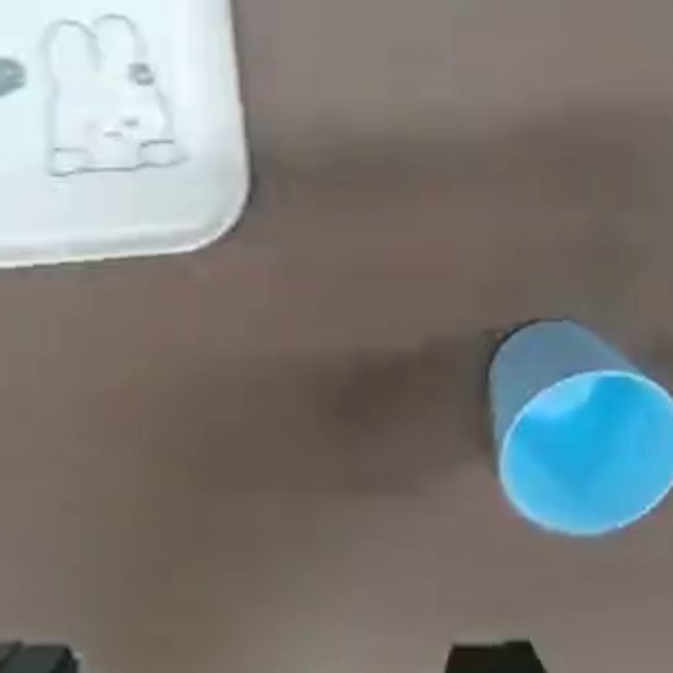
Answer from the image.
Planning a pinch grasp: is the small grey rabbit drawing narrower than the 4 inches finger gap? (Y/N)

Y

